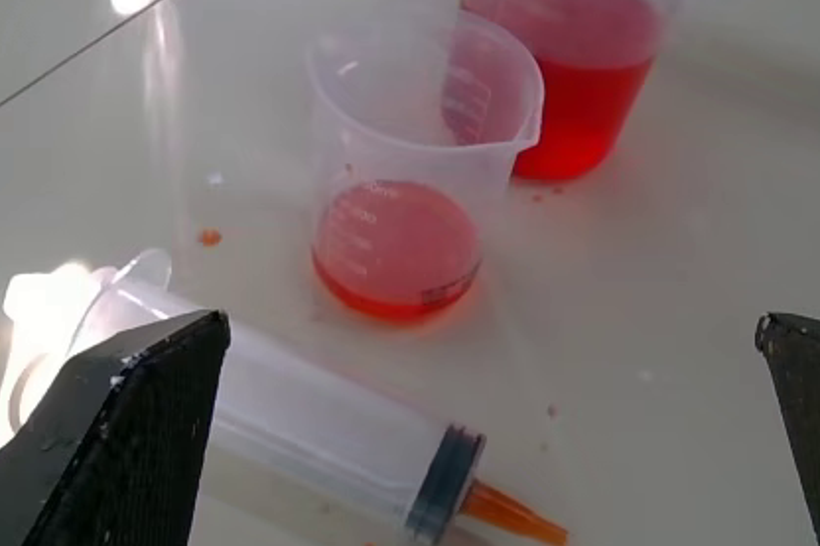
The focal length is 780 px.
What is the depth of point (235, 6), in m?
0.408
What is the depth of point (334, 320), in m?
0.286
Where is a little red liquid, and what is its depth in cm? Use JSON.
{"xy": [395, 245], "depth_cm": 26.3}
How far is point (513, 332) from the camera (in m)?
0.292
